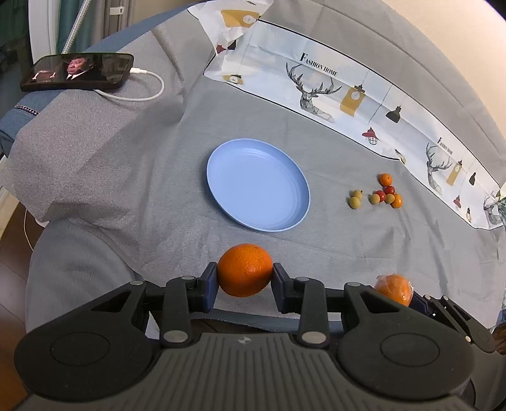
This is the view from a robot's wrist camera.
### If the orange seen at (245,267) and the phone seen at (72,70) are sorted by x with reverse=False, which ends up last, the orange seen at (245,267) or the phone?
the orange

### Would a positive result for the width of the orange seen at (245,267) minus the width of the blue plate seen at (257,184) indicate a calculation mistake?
yes

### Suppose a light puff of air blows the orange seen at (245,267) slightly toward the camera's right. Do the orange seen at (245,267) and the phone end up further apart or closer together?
further apart

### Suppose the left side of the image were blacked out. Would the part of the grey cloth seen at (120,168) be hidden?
yes

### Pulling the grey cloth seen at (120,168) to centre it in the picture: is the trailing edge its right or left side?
left

